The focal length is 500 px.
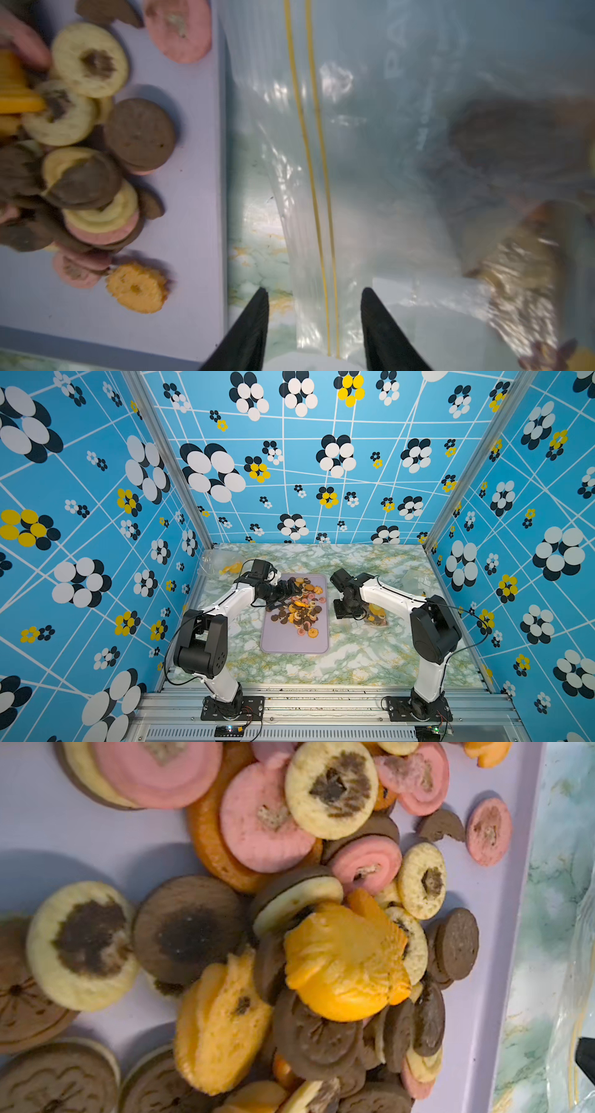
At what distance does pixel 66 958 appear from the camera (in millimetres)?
139

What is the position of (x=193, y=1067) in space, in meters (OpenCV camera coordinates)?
(-0.025, 0.034, 0.146)

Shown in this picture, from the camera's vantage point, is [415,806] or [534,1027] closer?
[415,806]

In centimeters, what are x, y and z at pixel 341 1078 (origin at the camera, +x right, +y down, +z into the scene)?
(1.8, 5.0, 18.3)

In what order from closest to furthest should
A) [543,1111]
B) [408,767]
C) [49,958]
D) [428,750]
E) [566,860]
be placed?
[49,958], [408,767], [428,750], [566,860], [543,1111]

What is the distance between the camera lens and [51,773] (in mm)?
143

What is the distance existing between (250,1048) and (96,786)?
8.4cm

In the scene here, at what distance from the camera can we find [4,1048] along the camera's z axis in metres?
0.146

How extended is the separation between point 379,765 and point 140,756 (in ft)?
0.231

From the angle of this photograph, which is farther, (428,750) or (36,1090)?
(428,750)

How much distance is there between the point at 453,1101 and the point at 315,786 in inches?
7.62

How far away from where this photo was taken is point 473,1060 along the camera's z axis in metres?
0.269

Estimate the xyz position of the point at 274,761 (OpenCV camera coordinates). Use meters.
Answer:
(-0.005, -0.045, 0.145)

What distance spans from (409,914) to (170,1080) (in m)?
0.104

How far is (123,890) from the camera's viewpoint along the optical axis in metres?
0.158

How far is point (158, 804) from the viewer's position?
0.143 m

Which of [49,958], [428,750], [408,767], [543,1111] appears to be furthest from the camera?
[543,1111]

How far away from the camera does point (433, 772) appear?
19.9 cm

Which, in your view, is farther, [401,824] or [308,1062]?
[401,824]

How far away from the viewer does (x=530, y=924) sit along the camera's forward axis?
0.272m

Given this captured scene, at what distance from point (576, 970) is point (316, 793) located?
0.243m

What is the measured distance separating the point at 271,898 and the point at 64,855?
54 mm

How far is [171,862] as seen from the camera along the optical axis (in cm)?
16.2
